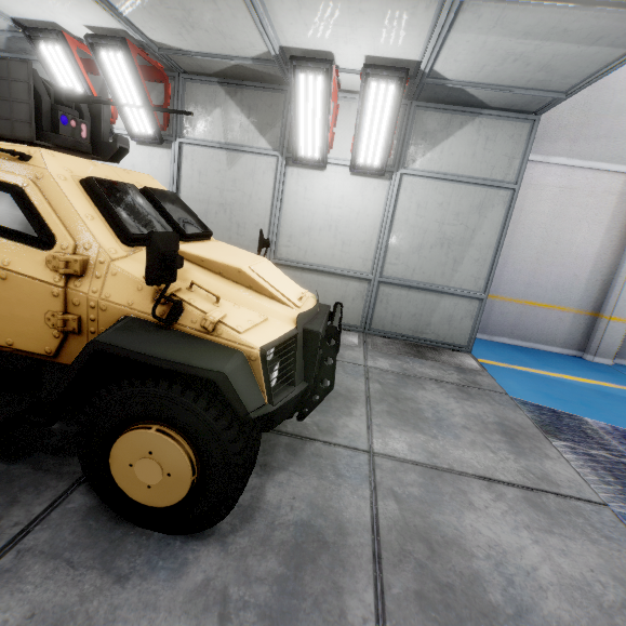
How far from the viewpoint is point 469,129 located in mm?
5657

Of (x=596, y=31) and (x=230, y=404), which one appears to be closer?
(x=230, y=404)

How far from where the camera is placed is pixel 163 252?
1.81 m

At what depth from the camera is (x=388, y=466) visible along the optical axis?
298cm

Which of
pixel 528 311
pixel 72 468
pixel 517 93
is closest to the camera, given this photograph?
pixel 72 468

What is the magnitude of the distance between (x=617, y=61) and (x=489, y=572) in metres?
5.10

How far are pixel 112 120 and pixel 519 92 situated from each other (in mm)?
6663

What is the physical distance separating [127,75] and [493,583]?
7293 millimetres

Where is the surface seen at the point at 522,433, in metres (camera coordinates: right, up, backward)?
(2.33, -1.34, -3.91)

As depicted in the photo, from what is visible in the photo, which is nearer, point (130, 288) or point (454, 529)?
point (130, 288)

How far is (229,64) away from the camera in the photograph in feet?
17.7

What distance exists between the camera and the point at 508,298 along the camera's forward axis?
8086 millimetres

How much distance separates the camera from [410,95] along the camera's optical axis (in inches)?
214

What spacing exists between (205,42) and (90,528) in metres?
5.76

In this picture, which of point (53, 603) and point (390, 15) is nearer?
point (53, 603)

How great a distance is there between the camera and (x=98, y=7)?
414 centimetres

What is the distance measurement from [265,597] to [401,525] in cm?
104

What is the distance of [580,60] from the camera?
389 centimetres

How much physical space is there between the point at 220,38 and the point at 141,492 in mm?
5412

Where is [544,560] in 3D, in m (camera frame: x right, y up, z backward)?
(1.53, -1.63, -2.32)

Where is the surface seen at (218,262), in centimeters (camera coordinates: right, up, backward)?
(-67, 36, -245)

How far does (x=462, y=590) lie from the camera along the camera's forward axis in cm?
203

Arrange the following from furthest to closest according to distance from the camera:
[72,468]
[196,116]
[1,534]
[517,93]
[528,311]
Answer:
[528,311]
[196,116]
[517,93]
[72,468]
[1,534]
